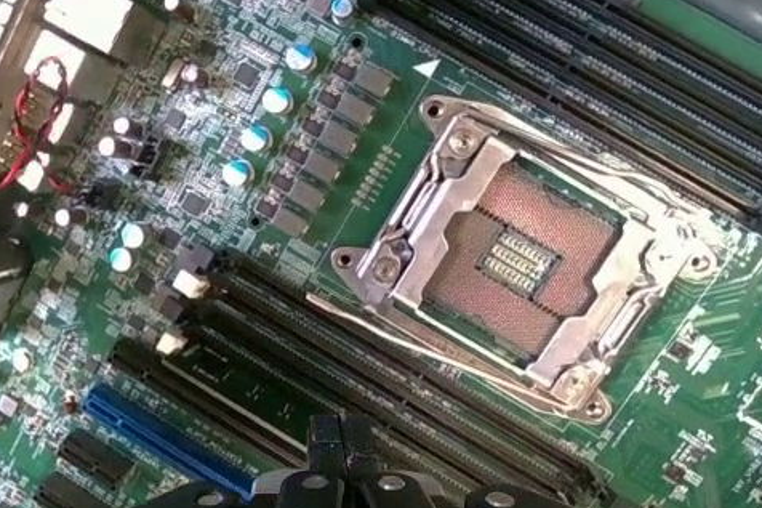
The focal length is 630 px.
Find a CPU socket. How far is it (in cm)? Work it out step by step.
Location: (522, 257)
Edge pixels: (407, 187), (640, 326)
Span in the image = sqrt((640 - 407)^2 + (326 - 187)^2) = 271 px
Physical span: about 8.3 cm
Distance = focal length * physical span / span in the image = 630 * 8.3 / 271 = 19.3 cm
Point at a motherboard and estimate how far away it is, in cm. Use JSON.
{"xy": [418, 172], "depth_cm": 19.7}
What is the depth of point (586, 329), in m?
0.194
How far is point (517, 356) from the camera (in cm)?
20.1
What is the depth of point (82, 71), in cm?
19.0
